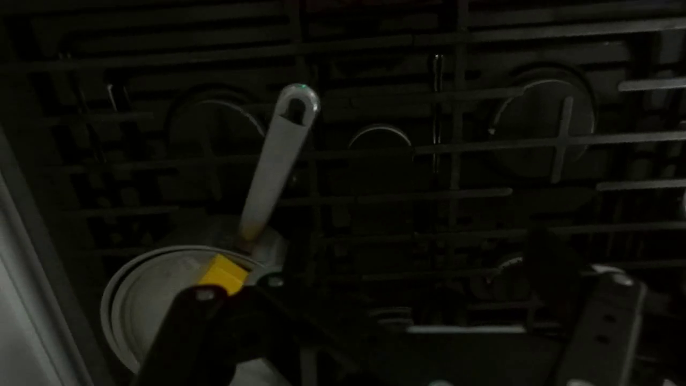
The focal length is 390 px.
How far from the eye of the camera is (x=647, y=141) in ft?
1.30

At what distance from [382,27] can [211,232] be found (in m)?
0.25

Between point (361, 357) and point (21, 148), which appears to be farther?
point (21, 148)

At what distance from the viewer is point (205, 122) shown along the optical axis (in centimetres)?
41.8

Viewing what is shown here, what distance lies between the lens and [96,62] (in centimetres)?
37.9

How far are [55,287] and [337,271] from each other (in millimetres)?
397

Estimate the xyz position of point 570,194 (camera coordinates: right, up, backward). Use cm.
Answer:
(25.7, 0.0, -44.9)

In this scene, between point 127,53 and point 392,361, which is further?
point 127,53

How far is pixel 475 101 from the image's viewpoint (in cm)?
41.2

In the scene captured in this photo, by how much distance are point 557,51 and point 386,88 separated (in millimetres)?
175

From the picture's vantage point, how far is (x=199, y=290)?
4.20 inches

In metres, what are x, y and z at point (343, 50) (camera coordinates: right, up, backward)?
(-0.001, 0.133, -0.362)

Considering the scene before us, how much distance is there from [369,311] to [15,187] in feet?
1.50

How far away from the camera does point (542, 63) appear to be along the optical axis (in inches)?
15.74

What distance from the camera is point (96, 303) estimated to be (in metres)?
0.48

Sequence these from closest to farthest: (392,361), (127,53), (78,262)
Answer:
(392,361) → (127,53) → (78,262)

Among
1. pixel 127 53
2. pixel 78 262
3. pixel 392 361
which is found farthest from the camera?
pixel 78 262

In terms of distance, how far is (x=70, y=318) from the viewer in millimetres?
565

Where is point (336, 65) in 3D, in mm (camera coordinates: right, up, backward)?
(-8, 128, -389)

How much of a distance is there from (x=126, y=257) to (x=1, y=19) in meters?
0.27

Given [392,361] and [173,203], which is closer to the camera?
[392,361]

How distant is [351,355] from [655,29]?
16.75 inches

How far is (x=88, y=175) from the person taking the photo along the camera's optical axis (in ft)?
1.41
